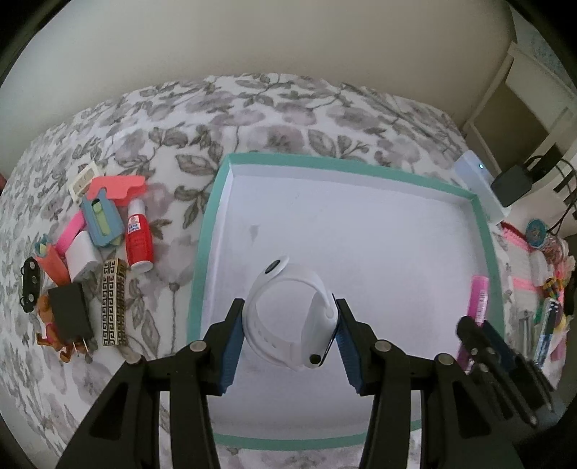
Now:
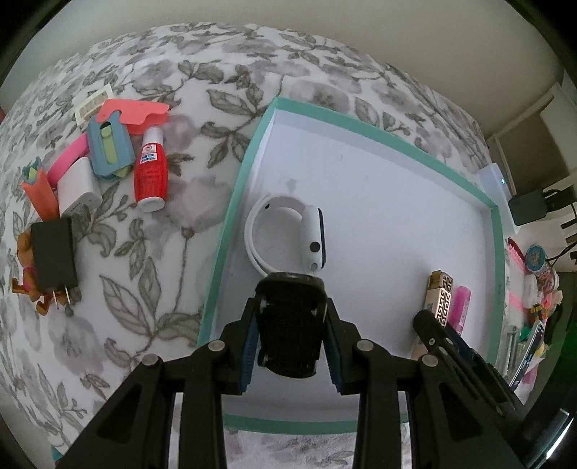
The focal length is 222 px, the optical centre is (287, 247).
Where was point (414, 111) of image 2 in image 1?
[373, 124]
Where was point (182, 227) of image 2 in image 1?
[169, 283]
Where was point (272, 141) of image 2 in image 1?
[234, 195]
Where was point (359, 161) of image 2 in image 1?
[316, 193]
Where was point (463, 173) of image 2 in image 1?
[435, 173]
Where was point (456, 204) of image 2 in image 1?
[430, 207]
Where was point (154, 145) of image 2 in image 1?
[137, 216]
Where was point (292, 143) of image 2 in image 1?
[251, 192]
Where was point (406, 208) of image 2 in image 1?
[371, 227]
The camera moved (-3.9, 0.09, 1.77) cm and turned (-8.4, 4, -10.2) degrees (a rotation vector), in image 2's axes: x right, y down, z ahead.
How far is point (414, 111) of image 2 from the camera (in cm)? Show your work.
Match in image 1: (373, 124)
Lens distortion: too large to triangulate
Depth ≈ 22.5 cm
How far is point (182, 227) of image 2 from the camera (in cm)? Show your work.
Match in image 1: (169, 283)
Lens distortion: too large to triangulate
Depth ≈ 14.5 cm
